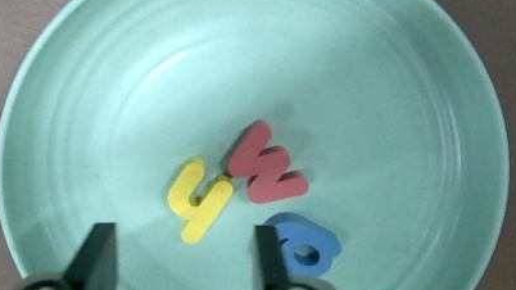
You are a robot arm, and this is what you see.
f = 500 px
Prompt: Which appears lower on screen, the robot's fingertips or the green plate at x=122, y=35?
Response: the robot's fingertips

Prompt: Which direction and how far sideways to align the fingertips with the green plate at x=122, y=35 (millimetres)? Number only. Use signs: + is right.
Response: -27

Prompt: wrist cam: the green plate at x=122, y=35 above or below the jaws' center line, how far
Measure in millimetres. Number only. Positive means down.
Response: -76

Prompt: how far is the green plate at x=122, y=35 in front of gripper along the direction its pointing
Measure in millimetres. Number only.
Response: 43

